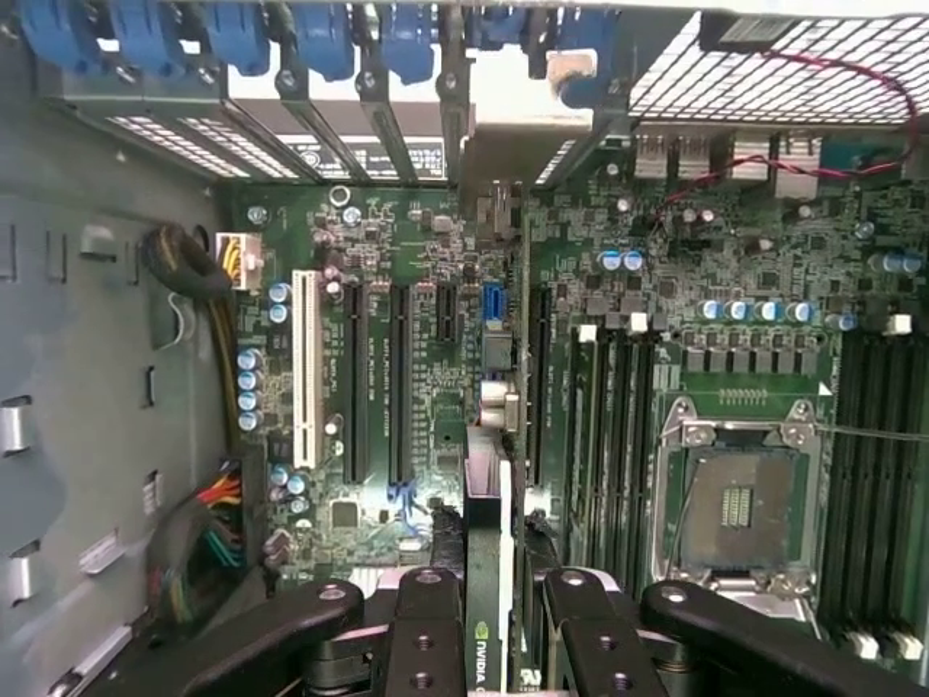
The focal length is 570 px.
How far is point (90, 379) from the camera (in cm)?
17.0
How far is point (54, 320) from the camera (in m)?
0.154
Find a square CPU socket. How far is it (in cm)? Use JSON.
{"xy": [743, 526], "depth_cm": 26.6}
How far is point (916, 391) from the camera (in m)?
0.257
